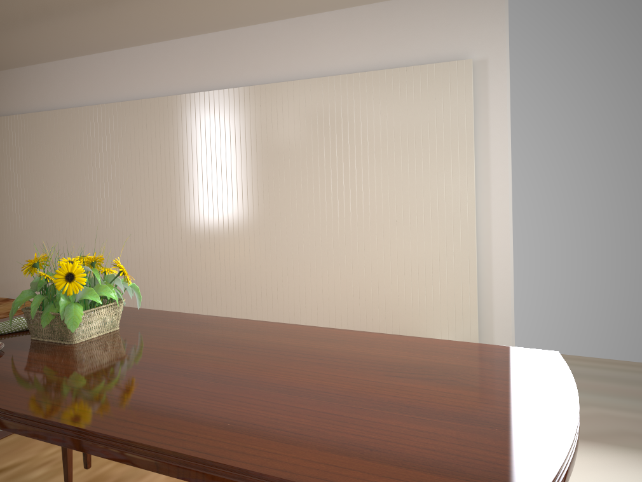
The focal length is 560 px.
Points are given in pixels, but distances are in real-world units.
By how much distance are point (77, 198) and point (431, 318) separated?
362 cm

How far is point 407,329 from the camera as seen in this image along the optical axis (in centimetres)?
408

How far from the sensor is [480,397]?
3.49ft

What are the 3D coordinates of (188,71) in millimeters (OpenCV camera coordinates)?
(-1157, -1477, 4807)

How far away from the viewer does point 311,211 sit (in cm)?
433

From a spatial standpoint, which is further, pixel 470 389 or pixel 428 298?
pixel 428 298

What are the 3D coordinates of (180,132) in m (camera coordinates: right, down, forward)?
(-1.22, -0.94, 4.82)

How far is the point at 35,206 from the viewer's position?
578 cm

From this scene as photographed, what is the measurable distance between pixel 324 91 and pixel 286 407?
3429 mm

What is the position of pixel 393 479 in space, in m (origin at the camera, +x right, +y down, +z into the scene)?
(0.10, 0.32, 0.79)

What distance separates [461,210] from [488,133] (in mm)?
548

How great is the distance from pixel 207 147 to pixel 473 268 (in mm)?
2393

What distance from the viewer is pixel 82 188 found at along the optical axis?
17.9ft

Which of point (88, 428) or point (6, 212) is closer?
point (88, 428)

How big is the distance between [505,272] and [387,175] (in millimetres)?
1042

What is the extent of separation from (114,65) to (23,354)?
4.40m

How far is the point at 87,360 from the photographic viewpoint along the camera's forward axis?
4.45 feet

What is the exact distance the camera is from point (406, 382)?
45.4 inches

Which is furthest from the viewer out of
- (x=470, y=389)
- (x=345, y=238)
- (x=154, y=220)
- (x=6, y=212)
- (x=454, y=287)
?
(x=6, y=212)

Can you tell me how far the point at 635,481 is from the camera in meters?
2.20

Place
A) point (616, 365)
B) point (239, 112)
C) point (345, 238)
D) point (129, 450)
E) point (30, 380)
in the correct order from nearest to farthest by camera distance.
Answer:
point (129, 450) < point (30, 380) < point (616, 365) < point (345, 238) < point (239, 112)

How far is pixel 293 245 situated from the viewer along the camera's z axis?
174 inches

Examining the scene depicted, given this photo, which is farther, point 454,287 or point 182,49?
point 182,49
